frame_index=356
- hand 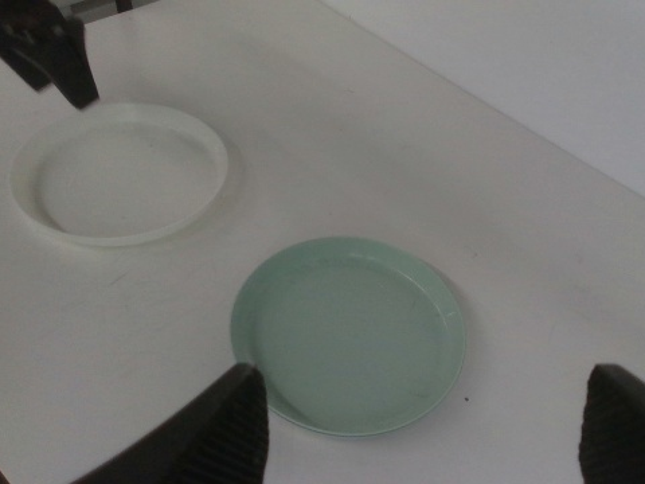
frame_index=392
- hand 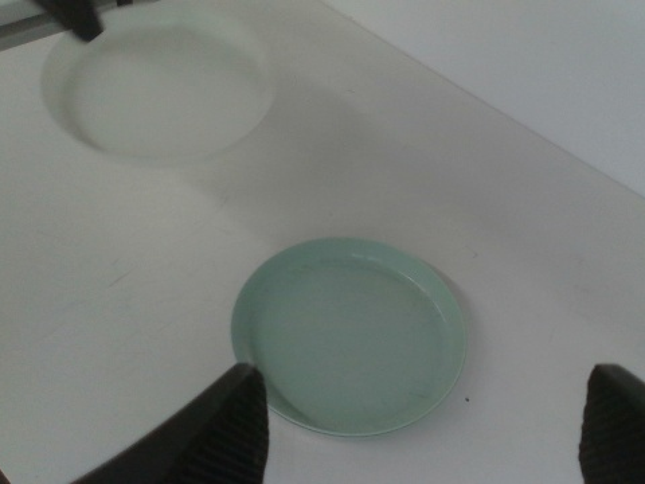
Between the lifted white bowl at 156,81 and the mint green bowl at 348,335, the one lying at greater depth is the lifted white bowl.
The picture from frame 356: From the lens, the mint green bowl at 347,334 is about 0.501 m away.
